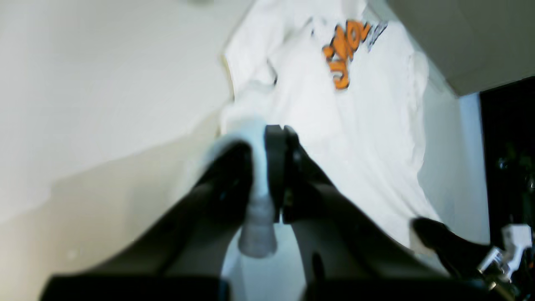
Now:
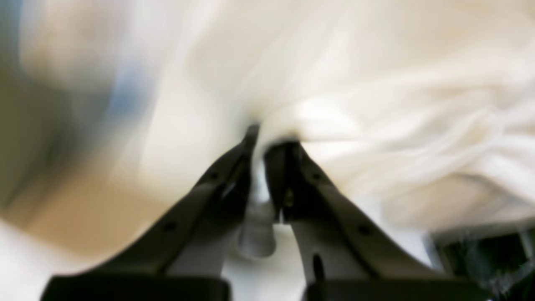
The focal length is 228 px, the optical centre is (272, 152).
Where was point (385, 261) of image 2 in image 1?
on the gripper
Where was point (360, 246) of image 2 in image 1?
on the gripper
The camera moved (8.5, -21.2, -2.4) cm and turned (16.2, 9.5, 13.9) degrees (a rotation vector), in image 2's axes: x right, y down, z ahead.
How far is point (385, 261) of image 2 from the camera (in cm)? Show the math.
Match in image 1: it moves with the camera, so can't triangulate
Depth: about 5.3 cm
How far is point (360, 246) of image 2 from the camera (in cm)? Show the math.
Match in image 1: it moves with the camera, so can't triangulate
Depth: about 5.7 cm
